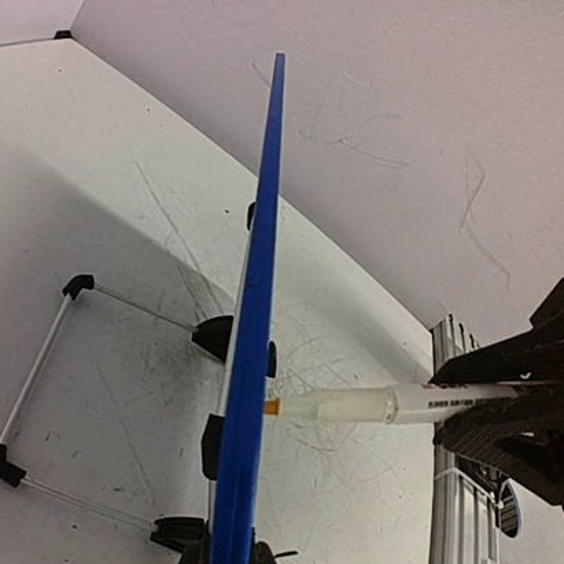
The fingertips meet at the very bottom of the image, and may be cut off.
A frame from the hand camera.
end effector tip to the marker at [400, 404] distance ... 5.2 cm
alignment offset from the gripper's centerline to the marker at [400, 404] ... right 4.0 cm, up 2.4 cm
